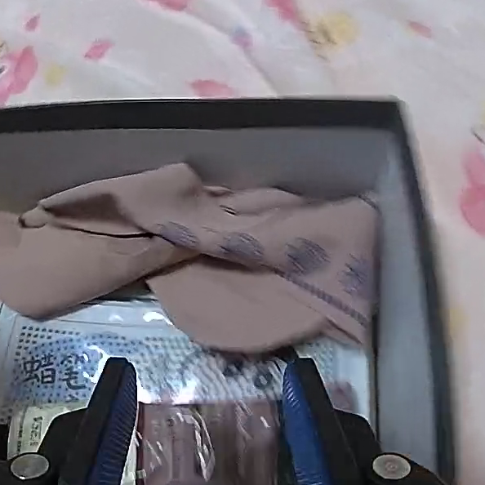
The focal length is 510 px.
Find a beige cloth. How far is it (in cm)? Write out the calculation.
Location: (248, 269)
Endpoints: (169, 316), (194, 171)
Apparent span = √((194 − 169)² + (316 − 171)²) = 147 px
Physical span ≈ 6.4 cm
Depth = focal length × physical span ÷ apparent span = 510 × 6.4 ÷ 147 = 22.2 cm
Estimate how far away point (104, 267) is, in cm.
21.9
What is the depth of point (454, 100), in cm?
26.8
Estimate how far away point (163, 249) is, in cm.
21.8
